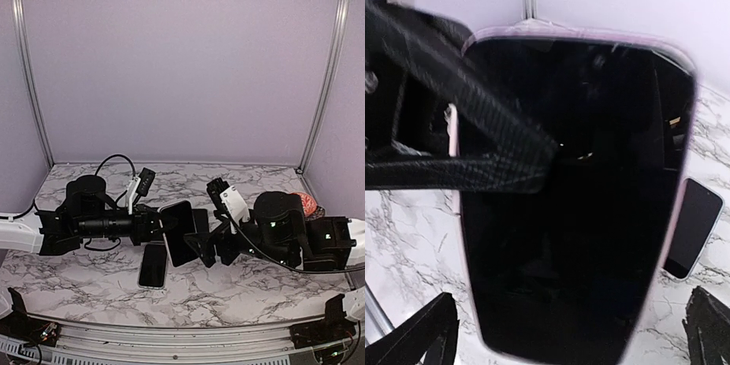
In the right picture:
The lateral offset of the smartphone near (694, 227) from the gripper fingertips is 16 centimeters right.
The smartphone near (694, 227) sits 33 centimeters from the camera.
